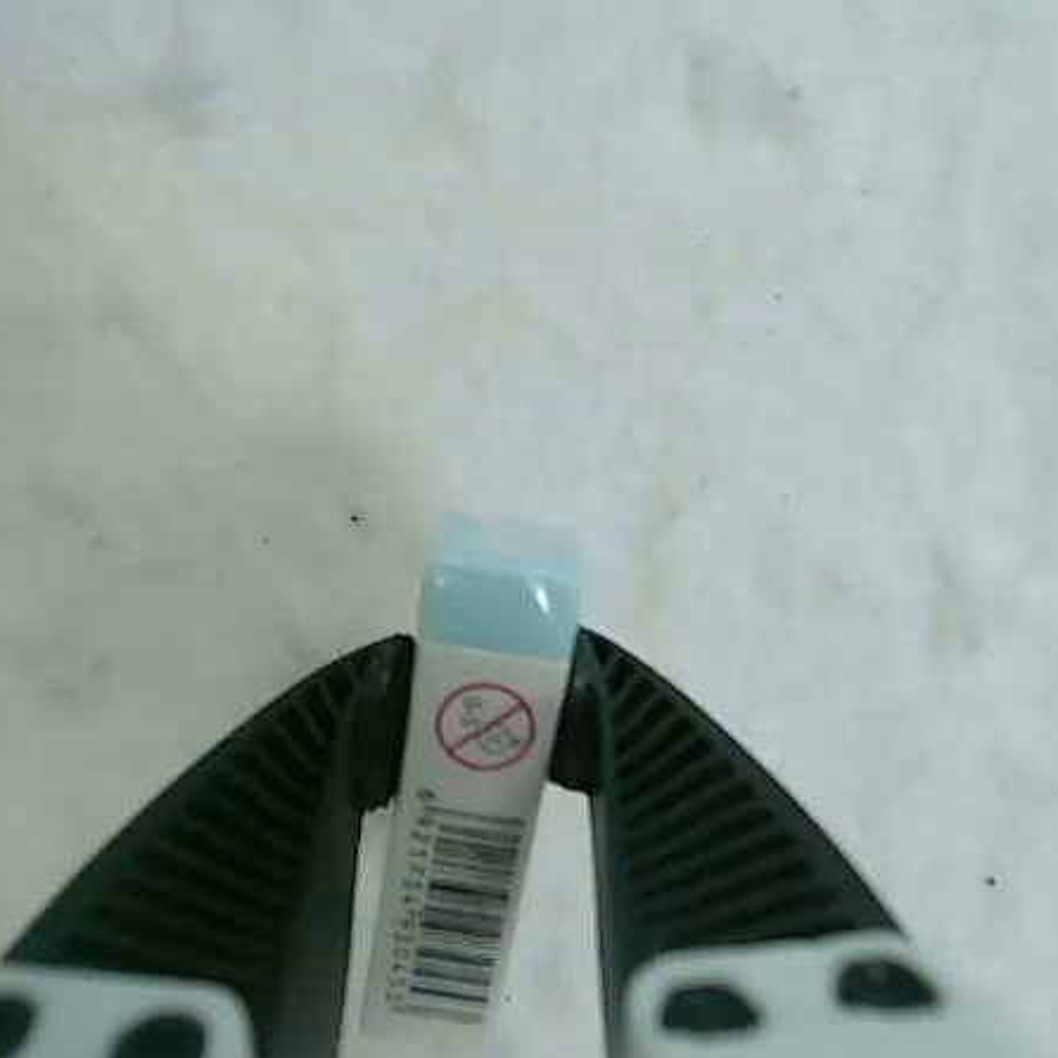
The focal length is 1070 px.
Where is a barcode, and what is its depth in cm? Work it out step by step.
Pixel: (477, 850)
Edges: (420, 910), (504, 922)
Size in pixels = √((504 − 420)² + (922 − 910)²) = 85 px
Actual size ≈ 1.0 cm
Depth = focal length × actual size / size in pixels = 1070 × 1.0 / 85 = 12.6 cm
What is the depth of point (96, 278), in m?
0.18
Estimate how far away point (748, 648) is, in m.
0.18
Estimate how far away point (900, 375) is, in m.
0.18
